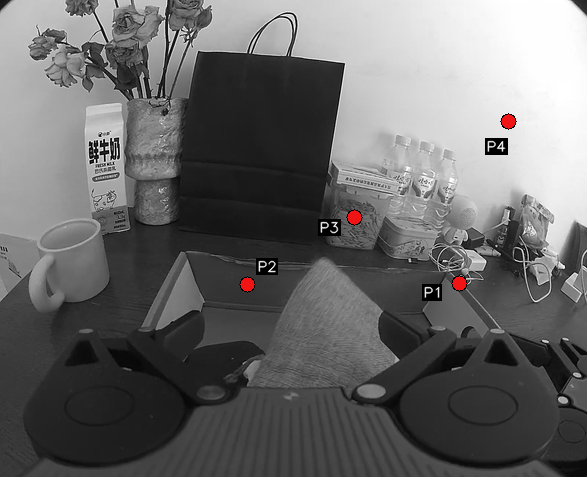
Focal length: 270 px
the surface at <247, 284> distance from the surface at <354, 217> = 10 inches.
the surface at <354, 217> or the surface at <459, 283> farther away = The surface at <354, 217>.
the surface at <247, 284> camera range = 12 inches.
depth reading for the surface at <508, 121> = 20 inches.
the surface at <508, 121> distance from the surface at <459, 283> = 22 inches.
